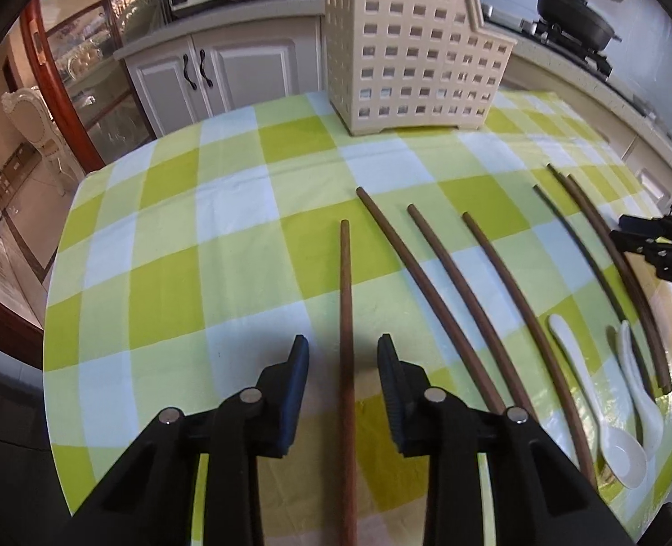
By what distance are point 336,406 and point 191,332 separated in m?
0.086

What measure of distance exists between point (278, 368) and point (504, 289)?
5.28 inches

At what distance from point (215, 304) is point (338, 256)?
74mm

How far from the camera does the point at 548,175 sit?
20.1 cm

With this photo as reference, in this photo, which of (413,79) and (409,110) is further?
(409,110)

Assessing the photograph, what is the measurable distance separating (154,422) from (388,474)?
0.329 ft

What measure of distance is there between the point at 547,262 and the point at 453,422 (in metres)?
0.154

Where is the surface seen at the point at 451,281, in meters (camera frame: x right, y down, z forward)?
(0.066, 0.005, 0.148)

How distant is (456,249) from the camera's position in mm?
158

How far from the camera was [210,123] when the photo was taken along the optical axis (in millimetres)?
235

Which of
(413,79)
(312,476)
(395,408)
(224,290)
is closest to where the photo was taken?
(395,408)

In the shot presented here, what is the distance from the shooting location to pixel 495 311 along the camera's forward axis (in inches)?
5.44

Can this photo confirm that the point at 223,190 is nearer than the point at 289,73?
Yes

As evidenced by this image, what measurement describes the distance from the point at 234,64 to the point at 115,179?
563 mm

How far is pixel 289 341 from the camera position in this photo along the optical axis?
0.438 feet

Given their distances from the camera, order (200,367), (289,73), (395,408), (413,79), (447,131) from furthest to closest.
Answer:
(289,73) → (447,131) → (413,79) → (200,367) → (395,408)

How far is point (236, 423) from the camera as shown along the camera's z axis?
0.066 metres

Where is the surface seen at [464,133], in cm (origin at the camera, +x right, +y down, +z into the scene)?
(12.2, -13.5, 22.2)

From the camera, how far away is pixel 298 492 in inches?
3.84

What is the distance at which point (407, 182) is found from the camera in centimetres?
18.5

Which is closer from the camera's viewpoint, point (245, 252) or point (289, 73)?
point (245, 252)

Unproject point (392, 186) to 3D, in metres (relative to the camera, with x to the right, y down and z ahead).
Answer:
(0.039, -0.060, 0.183)

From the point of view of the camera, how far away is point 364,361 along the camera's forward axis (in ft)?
0.421
